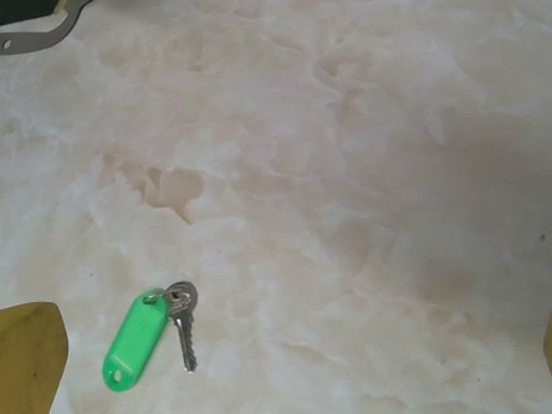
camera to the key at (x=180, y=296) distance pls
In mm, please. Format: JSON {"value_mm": 244}
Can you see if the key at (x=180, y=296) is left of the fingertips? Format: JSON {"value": true}
